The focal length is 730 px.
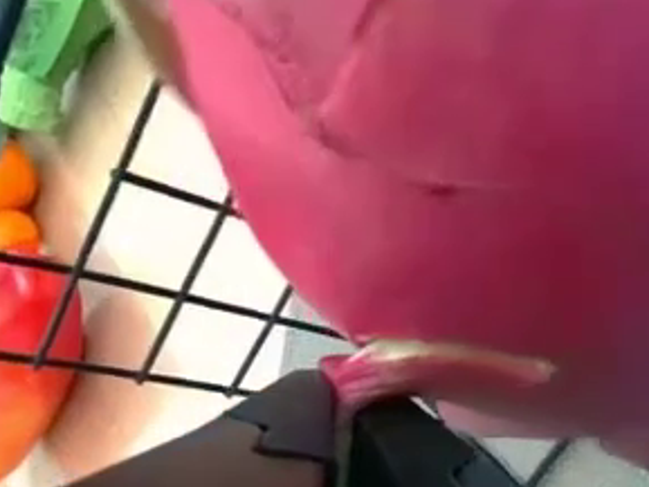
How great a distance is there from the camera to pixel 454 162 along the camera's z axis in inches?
3.38

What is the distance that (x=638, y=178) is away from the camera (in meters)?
0.08

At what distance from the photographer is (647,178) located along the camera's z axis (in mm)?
83

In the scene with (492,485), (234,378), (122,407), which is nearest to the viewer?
(492,485)

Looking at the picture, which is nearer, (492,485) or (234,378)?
(492,485)

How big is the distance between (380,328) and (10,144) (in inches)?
13.19

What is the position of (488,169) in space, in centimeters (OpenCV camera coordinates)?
(1.8, -0.8, 8.5)

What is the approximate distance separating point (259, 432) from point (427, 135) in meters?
0.04

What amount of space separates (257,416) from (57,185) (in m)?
0.33

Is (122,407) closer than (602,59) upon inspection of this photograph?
No

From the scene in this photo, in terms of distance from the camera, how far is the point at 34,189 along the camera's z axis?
38.2cm

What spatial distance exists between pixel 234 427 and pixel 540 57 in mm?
50

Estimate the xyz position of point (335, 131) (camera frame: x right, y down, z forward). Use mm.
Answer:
(1, -13, 87)

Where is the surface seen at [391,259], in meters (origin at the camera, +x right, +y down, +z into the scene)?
(0.008, 0.002, 0.092)

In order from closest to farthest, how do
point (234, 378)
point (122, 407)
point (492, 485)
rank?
point (492, 485) → point (234, 378) → point (122, 407)

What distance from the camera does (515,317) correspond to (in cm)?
9.4

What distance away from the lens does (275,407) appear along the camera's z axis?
78 millimetres

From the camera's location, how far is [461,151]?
8.5 cm

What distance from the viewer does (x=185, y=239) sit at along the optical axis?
29.4cm

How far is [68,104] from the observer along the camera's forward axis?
1.247ft

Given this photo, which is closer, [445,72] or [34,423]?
[445,72]

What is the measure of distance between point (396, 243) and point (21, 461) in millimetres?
302
